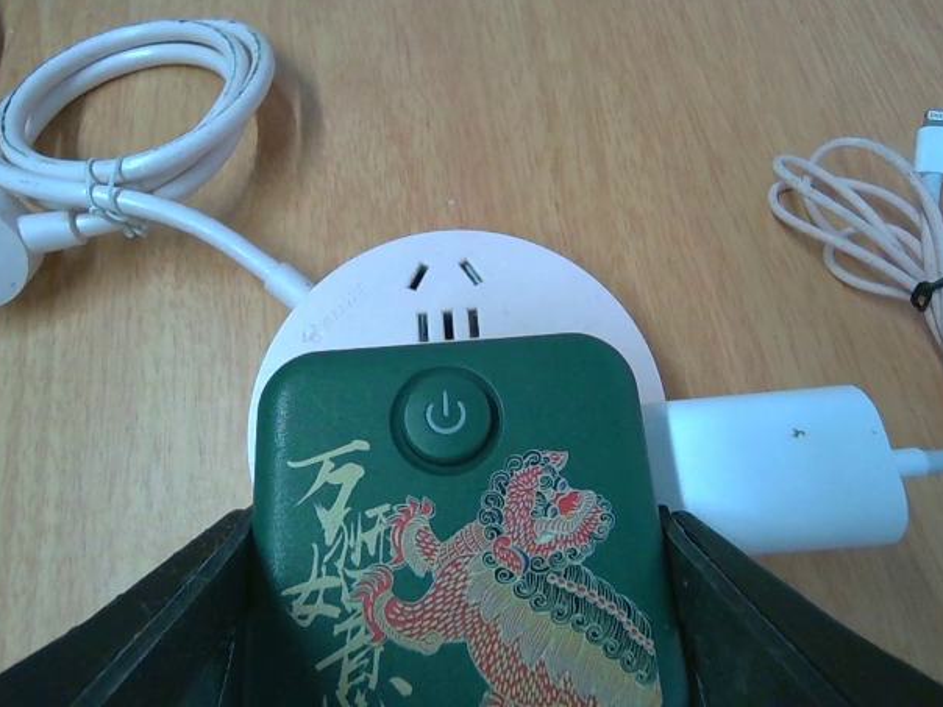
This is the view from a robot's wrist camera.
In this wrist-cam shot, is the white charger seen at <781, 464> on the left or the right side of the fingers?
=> Right, no doubt.
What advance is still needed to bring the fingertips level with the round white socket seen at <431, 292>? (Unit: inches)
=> Around 3.0 inches to go.
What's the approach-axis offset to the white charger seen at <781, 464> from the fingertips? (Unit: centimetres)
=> About 0.8 centimetres, forward only.
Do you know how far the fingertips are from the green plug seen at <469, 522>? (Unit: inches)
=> Something like 0.7 inches.
